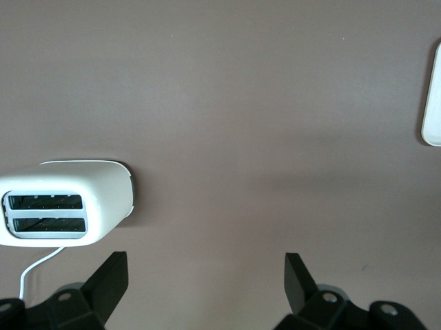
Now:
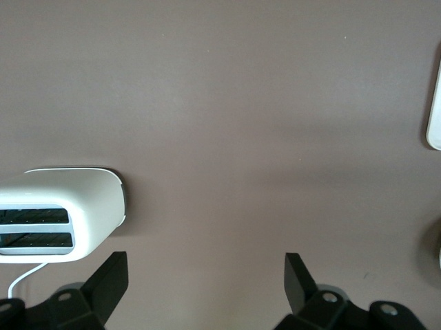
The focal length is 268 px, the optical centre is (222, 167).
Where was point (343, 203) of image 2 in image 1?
[342, 197]
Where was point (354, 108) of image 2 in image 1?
[352, 106]
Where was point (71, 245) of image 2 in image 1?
[84, 230]
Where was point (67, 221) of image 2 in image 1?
[80, 207]
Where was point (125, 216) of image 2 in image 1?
[133, 207]
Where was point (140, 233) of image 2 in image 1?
[147, 224]
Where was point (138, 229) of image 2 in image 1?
[145, 220]
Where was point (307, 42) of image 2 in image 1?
[308, 43]
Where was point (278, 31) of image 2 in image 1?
[280, 32]
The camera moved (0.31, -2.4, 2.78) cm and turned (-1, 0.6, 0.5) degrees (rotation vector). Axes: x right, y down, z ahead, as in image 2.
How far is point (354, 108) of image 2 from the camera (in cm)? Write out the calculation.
Same point in image 1: (352, 106)
Lens distortion: small
With the camera's turn undone = (352, 106) rotated by (1, -0.6, -0.5) degrees = (349, 100)
Disparity in y = 100 - 108 = -8 px, too small to triangulate
Estimated depth ≈ 52.4 cm
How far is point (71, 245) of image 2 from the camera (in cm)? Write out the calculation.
Same point in image 1: (84, 230)
Lens distortion: small
With the camera's turn undone = (84, 230) rotated by (1, -0.6, -0.5) degrees = (82, 227)
Disparity in y = 227 - 245 = -18 px
Pixels from centre = 227 - 167 = 60 px
Depth = (focal length × move down - pixels from centre × move ahead) / disparity = (268 × (-2.4) - 60 × 2.78) / (-18) = (-643.2 - 166.8) / (-18) = -810 / (-18) = 45.0 cm
